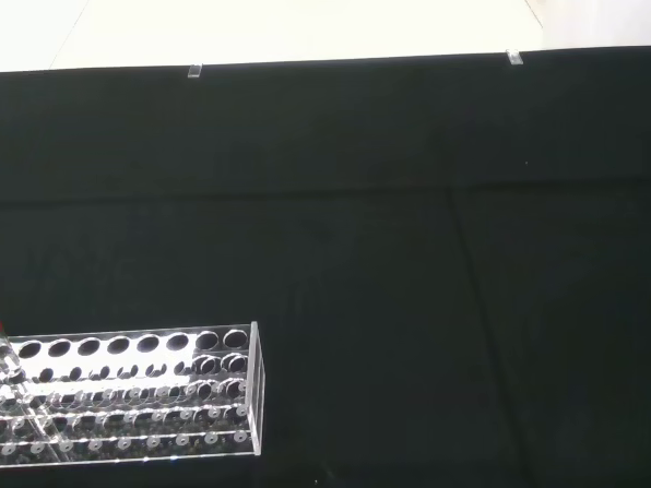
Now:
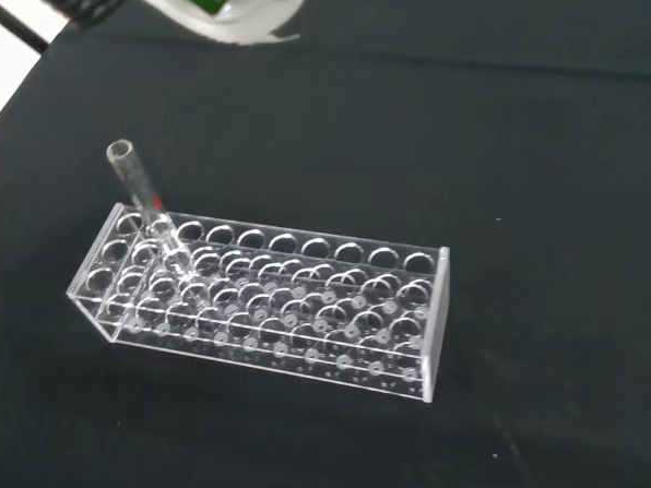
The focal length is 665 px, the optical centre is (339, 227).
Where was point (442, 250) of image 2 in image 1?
[252, 324]
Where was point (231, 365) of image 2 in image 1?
[78, 466]
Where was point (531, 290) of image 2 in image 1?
[329, 353]
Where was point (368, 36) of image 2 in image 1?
[176, 179]
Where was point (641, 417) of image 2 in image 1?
[419, 430]
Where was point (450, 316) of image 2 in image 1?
[268, 383]
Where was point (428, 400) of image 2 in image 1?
[258, 452]
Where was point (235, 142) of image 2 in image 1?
[63, 275]
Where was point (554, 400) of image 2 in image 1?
[355, 430]
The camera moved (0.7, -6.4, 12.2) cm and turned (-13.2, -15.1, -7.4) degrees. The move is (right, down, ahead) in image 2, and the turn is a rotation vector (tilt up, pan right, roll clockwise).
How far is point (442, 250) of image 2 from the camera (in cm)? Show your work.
In image 1: (252, 324)
Lens distortion: small
With the camera's turn undone = (252, 324) rotated by (13.2, 15.1, 7.4) degrees = (427, 169)
Shift in y = 169 - 250 = -81 px
Pixels from centre = 169 - 227 = -58 px
Depth = (focal length · move down - pixels from centre · move ahead) / shift = (665 · (-6.4) - (-58) · 12.2) / (-81) = (-4256 - (-707.6)) / (-81) = -3548.4 / (-81) = 43.8 cm
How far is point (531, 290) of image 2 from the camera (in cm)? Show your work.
In image 1: (329, 353)
Lens distortion: small
With the camera's turn undone = (329, 353) rotated by (13.2, 15.1, 7.4) degrees = (500, 208)
Shift in y = 208 - 290 = -82 px
Pixels from centre = 208 - 227 = -19 px
Depth = (focal length · move down - pixels from centre · move ahead) / shift = (665 · (-6.4) - (-19) · 12.2) / (-82) = (-4256 - (-231.8)) / (-82) = -4024.2 / (-82) = 49.1 cm
